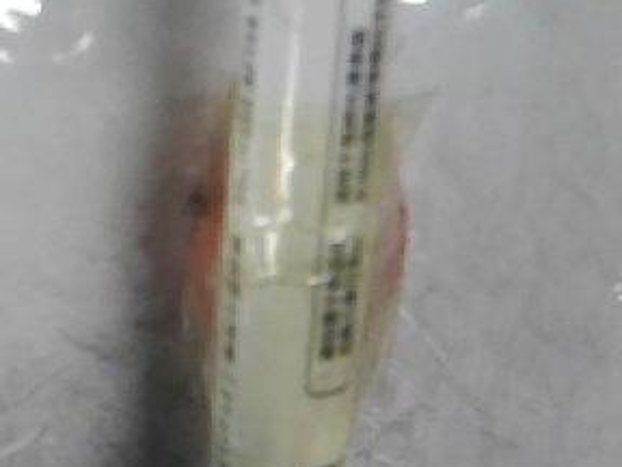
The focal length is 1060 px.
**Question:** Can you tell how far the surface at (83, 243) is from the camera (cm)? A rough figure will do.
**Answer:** 12 centimetres

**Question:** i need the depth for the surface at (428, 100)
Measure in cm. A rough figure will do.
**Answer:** 14 centimetres

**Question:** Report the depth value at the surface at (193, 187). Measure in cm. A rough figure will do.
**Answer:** 13 centimetres

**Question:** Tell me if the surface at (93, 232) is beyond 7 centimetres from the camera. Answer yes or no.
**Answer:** yes

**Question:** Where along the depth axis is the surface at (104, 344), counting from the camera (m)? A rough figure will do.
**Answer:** 0.13 metres

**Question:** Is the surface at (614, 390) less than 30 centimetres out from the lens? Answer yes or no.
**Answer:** yes

